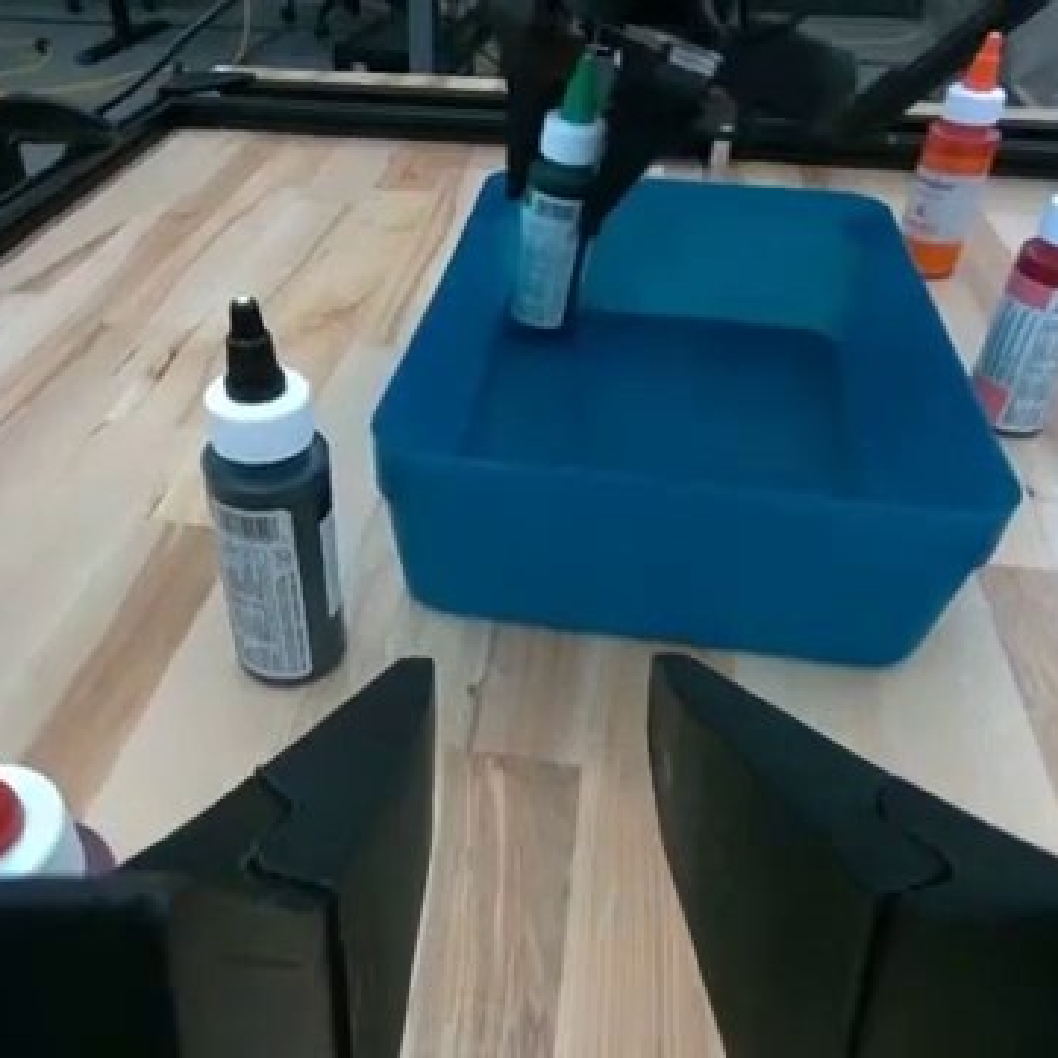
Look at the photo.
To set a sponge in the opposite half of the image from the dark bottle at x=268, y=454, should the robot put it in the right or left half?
right
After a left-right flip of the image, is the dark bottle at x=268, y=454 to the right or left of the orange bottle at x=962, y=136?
right
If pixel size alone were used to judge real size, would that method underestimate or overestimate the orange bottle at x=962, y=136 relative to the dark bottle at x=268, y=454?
underestimate
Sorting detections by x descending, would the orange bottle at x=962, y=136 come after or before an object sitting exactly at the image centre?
before
